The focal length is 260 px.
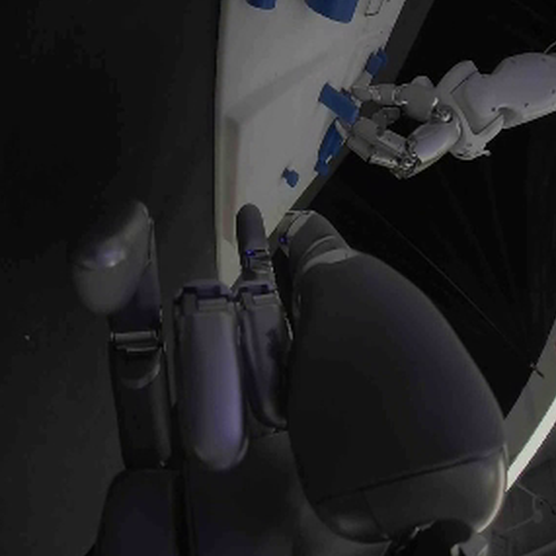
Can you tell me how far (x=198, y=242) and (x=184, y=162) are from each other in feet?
0.221

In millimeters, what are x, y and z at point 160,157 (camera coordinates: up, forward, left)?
(41, 104, 51)

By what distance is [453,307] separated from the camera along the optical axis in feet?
2.886

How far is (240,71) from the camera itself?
0.111 metres

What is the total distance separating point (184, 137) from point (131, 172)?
2.9cm

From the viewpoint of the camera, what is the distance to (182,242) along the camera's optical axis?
6.37 inches

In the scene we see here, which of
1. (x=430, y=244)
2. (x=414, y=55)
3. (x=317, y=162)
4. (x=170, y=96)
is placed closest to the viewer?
(x=170, y=96)

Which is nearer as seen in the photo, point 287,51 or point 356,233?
point 287,51

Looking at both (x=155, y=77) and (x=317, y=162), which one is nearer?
(x=155, y=77)

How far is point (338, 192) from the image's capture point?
0.889 m

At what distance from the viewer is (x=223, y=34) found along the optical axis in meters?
0.089

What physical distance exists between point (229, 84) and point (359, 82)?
0.304 metres

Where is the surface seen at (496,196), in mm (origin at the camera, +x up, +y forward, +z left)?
(243, 732, -791)

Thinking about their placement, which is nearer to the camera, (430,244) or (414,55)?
(414,55)

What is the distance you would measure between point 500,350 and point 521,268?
30.1cm

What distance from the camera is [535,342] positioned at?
0.795 metres

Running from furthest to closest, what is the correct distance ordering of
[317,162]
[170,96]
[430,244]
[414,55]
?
[430,244] → [414,55] → [317,162] → [170,96]

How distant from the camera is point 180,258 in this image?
0.170 metres

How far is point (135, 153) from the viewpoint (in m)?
0.090

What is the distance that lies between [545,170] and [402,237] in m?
0.658

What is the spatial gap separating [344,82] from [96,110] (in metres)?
0.283

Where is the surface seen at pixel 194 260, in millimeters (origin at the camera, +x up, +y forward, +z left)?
(10, 192, 62)

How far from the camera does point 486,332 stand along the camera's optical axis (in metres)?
0.858
